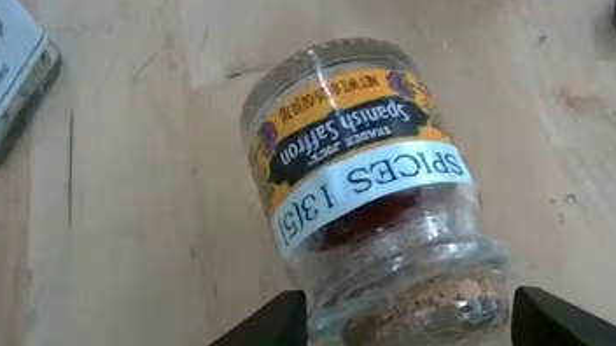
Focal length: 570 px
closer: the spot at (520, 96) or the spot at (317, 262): The spot at (317, 262)
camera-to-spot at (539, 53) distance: 15.2 cm
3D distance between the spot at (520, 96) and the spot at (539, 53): 1.6 cm
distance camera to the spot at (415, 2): 16.9 cm
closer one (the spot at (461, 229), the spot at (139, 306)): The spot at (461, 229)
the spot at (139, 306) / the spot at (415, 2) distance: 11.3 cm
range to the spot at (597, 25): 15.3 cm
